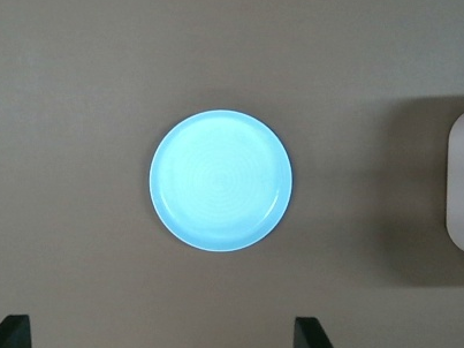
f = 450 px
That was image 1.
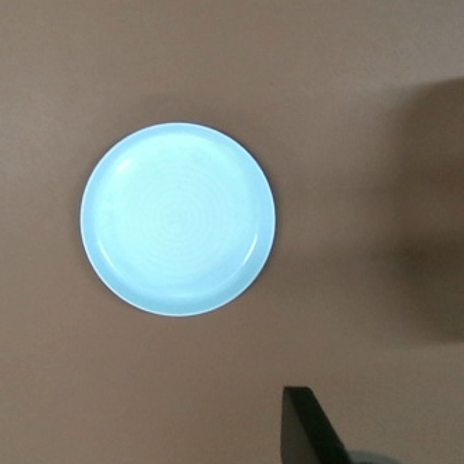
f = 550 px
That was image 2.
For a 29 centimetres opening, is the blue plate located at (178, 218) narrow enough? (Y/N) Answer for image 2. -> Y.
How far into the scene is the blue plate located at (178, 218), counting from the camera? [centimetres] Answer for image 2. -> 53.6 centimetres.
